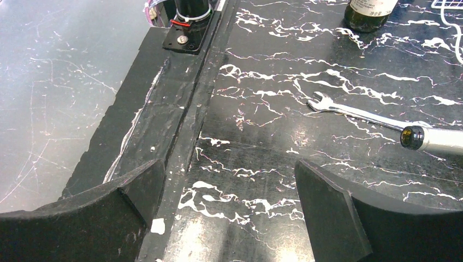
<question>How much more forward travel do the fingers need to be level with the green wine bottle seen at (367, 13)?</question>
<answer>31.8 cm</answer>
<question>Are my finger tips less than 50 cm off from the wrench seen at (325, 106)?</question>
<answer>yes</answer>
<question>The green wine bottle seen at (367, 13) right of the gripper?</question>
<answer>yes</answer>
